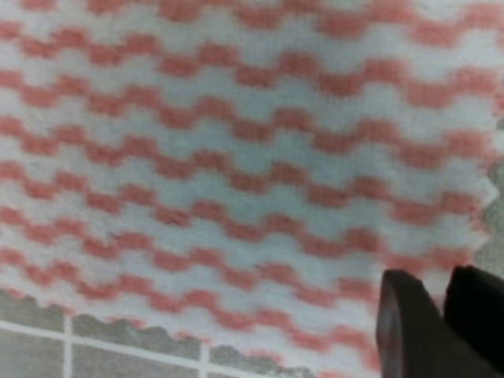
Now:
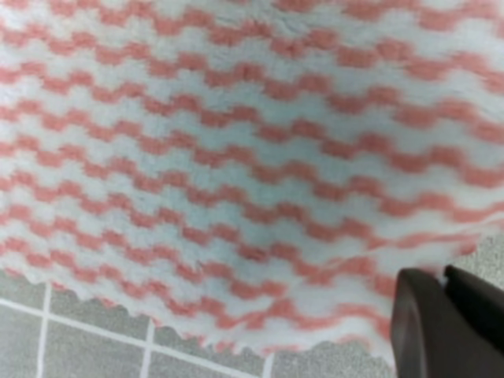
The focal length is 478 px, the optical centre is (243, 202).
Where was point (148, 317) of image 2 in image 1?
[62, 306]
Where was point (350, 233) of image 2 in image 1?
[283, 179]
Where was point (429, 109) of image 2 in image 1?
[362, 13]
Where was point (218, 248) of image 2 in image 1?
[131, 214]
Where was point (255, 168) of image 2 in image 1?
[163, 111]
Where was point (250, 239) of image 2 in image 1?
[167, 200]
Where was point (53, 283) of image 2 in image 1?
out of view
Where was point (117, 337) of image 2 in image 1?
[30, 333]
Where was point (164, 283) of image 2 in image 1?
[73, 263]
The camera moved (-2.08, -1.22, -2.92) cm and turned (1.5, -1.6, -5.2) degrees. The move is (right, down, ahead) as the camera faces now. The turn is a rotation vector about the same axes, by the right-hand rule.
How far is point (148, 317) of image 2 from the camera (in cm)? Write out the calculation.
Match in image 1: (62, 306)
Lens distortion: small
With the camera's turn undone = (62, 306) rotated by (-1.5, 1.6, 5.2) degrees = (67, 302)
Shift in x = 67 - 148 = -81 px
Pixels from centre = 67 - 243 = -176 px
Depth = (focal length · move right - pixels from centre · move ahead) / shift = (478 · (-2.08) - (-176) · (-2.92)) / (-81) = (-994.24 - 513.92) / (-81) = -1508.16 / (-81) = 18.6 cm
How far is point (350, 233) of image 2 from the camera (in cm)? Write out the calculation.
Match in image 1: (283, 179)
Lens distortion: small
With the camera's turn undone = (283, 179) rotated by (-1.5, 1.6, 5.2) degrees = (298, 196)
Shift in x = 298 - 350 = -52 px
Pixels from centre = 298 - 243 = 55 px
Depth = (focal length · move right - pixels from centre · move ahead) / shift = (478 · (-2.08) - 55 · (-2.92)) / (-52) = (-994.24 - (-160.6)) / (-52) = -833.64 / (-52) = 16.0 cm
